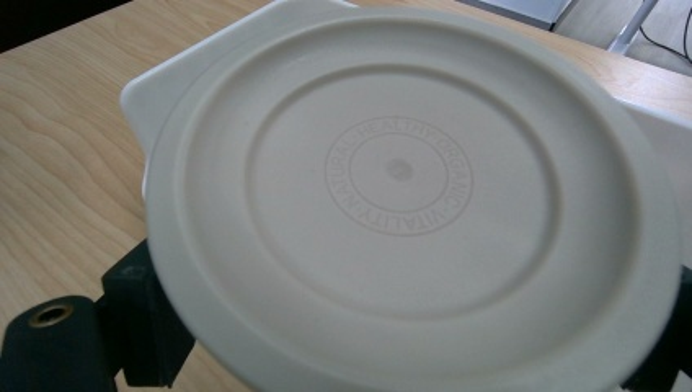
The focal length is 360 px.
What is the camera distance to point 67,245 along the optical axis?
207 mm

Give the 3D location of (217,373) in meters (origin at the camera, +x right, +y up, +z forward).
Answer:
(-0.060, -0.083, 0.166)

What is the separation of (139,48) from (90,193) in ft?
0.57

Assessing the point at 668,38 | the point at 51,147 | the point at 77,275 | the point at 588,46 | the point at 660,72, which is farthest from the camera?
the point at 668,38

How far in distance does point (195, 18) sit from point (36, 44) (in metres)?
0.15

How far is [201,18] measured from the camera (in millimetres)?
366

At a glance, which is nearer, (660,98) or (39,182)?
(39,182)

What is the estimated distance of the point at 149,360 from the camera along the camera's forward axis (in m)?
0.07

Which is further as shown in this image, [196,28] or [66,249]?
[196,28]

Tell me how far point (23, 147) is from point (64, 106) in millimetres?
46

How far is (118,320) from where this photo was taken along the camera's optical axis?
67mm

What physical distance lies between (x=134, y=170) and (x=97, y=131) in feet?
0.19

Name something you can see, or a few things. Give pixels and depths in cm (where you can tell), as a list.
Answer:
- round cream plate [408,178]
- white rectangular tub [164,90]: 16.2 cm

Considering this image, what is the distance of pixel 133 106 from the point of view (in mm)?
153

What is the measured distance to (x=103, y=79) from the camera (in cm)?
30.4

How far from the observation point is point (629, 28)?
1.48m

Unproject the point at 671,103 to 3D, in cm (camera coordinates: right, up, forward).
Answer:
(26.4, 7.5, 28.5)

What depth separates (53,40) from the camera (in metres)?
0.34
